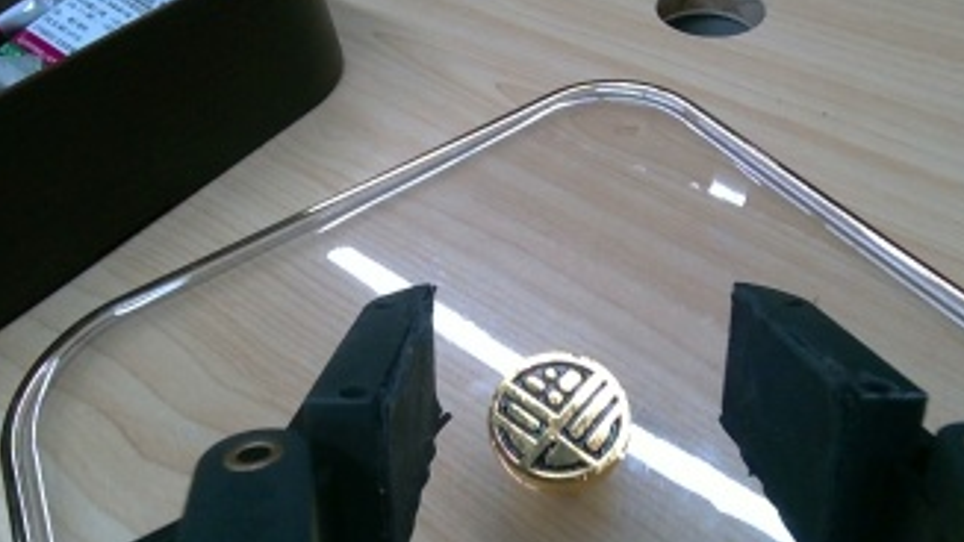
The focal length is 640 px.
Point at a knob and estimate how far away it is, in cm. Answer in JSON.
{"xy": [561, 416], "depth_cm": 14.6}
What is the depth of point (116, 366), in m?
0.20
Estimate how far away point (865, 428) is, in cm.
7.0
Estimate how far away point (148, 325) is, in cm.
20.6
